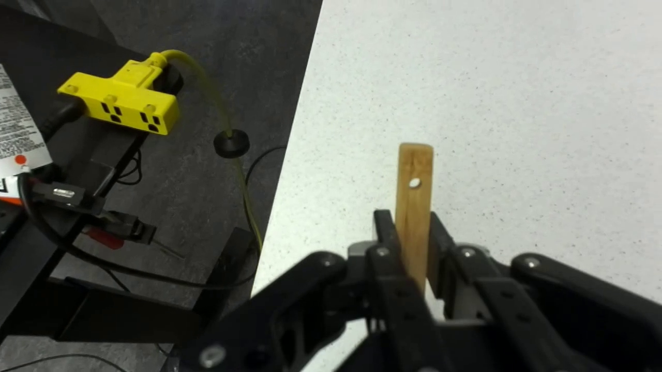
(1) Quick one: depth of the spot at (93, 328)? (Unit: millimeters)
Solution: 573 millimeters
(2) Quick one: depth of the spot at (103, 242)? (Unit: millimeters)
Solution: 484 millimeters
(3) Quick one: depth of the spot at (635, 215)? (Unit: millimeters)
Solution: 367 millimeters
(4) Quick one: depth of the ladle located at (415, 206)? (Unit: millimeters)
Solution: 147 millimeters
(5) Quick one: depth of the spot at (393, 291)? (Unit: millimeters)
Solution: 99 millimeters
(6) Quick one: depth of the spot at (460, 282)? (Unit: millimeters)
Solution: 115 millimeters
